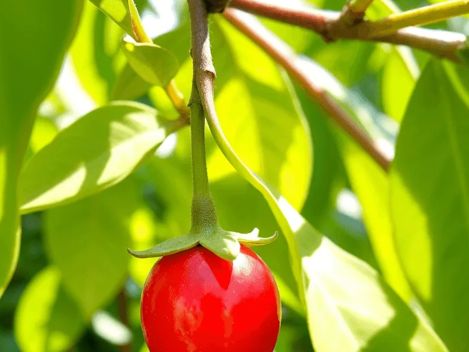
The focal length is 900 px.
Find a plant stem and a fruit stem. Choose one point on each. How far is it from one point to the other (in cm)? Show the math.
Plant stem: at (351, 32), depth ≈ 15.7 cm
Fruit stem: at (199, 171), depth ≈ 13.7 cm
Offset in the image plane ≈ 3.7 cm
Depth offset = 15.7 - 13.7 = 2.0 cm
Straight-line distance = sqrt(offset in the image plane^2 + depth offset^2) = sqrt(3.7^2 + 2.0^2) = 4.2 cm
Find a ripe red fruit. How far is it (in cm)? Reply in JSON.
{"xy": [211, 321], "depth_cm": 13.5}
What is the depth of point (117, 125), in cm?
15.3
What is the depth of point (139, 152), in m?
0.148
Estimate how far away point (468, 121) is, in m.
0.180
